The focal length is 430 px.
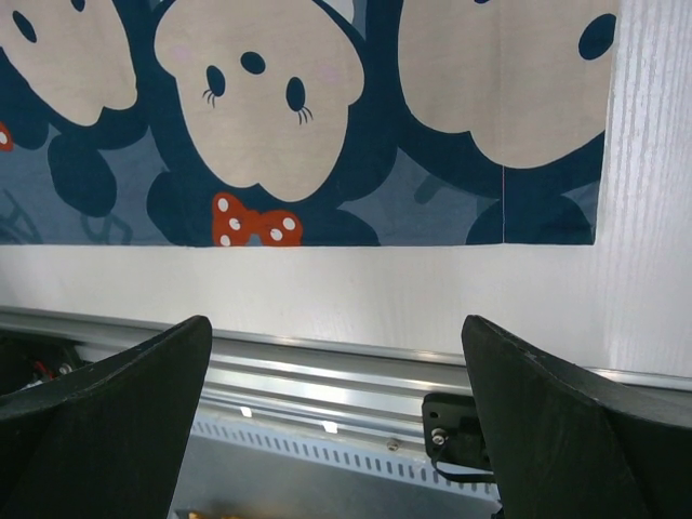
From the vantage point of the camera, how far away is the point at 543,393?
0.295ft

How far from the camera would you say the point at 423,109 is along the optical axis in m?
0.23

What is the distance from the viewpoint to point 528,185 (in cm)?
23.2

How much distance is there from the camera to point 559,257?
0.25m

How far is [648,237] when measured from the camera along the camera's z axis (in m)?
0.23

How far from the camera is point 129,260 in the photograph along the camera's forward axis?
382 millimetres

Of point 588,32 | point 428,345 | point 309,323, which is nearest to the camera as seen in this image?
point 588,32

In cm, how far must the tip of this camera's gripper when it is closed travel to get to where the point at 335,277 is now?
16.3

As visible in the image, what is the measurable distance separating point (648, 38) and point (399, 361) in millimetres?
249

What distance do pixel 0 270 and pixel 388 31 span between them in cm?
49.4

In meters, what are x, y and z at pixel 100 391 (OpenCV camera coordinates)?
(-0.048, 0.025, 0.082)

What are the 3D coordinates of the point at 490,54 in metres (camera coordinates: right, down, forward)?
(0.072, -0.103, 0.208)

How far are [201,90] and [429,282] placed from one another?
0.20 meters

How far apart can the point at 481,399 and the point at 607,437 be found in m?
0.06

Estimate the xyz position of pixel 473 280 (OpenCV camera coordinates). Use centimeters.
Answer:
(8.3, 1.1, 27.5)

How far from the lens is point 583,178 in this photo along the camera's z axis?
22.2cm

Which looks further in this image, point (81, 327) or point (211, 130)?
point (81, 327)

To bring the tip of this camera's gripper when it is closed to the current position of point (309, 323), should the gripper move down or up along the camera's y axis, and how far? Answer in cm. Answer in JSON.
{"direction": "down", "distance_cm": 2.9}

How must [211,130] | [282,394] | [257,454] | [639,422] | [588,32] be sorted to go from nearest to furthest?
[639,422]
[588,32]
[211,130]
[282,394]
[257,454]

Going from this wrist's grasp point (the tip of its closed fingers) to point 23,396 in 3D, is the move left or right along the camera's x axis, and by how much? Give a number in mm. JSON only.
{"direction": "left", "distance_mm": 58}

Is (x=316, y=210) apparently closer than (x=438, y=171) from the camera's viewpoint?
No

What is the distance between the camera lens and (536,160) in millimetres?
225

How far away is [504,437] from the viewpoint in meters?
0.11

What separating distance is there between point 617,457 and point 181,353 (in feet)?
0.35

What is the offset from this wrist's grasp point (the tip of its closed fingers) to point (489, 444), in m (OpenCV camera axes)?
(0.046, 0.034, -0.025)

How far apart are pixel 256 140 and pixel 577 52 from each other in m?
0.19

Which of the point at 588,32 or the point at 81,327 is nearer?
the point at 588,32
